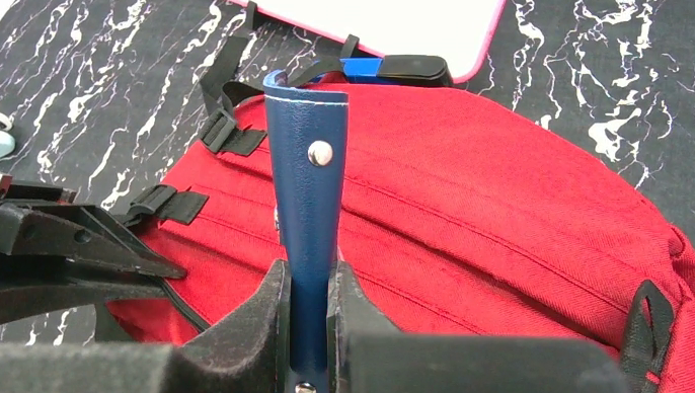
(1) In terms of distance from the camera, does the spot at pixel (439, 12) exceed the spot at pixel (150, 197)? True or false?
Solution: true
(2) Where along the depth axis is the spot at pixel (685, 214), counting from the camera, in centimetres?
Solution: 34.8
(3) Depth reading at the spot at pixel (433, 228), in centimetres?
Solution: 24.5
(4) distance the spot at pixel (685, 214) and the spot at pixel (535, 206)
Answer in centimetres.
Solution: 19.1
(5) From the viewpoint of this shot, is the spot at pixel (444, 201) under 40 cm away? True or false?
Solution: true
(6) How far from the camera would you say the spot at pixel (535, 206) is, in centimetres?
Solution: 24.7
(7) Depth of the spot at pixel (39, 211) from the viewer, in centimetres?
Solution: 23.1
